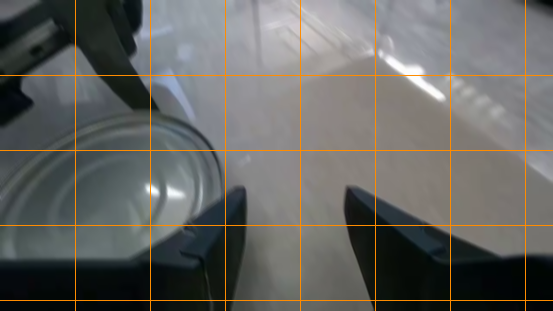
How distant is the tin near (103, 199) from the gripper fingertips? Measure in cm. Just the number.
8.5

